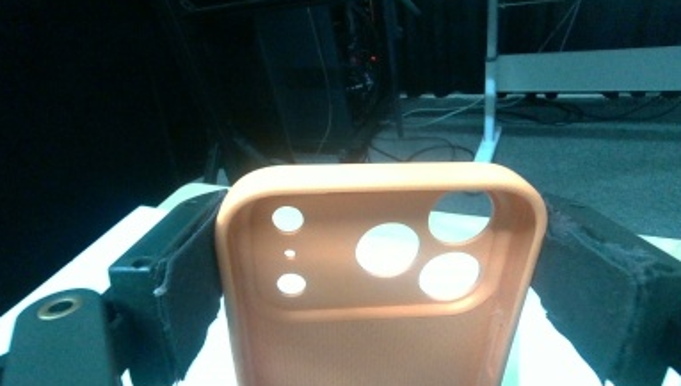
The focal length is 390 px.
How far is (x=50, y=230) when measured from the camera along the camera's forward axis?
1.06 m

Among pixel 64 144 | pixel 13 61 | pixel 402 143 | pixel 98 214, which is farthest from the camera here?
pixel 402 143

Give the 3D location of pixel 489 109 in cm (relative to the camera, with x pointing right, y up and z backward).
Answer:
(62.5, 35.0, -161.7)

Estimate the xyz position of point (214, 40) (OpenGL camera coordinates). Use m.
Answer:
(-0.460, 0.558, -1.398)

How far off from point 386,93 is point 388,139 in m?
0.27

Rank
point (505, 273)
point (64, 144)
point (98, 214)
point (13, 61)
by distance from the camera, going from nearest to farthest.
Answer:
point (505, 273)
point (13, 61)
point (64, 144)
point (98, 214)

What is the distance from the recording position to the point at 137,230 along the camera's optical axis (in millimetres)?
545

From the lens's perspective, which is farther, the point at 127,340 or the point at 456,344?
the point at 456,344

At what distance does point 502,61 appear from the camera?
1519 millimetres

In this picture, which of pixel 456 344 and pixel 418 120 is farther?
pixel 418 120

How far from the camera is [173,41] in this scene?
1.35 meters

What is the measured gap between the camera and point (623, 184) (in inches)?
54.57

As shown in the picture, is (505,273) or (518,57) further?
(518,57)

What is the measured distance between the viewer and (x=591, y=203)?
133.8 cm

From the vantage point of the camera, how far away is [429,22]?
1.98 meters

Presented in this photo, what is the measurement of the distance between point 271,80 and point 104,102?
0.59m

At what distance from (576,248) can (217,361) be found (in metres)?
0.35

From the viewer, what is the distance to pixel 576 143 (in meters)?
1.63

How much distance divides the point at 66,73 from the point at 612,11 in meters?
1.96

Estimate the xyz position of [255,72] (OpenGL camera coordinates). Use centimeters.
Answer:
(-31.8, 45.1, -143.5)

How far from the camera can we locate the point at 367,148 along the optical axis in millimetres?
1899

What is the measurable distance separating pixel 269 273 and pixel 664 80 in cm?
175.5

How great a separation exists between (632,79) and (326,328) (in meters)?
1.72
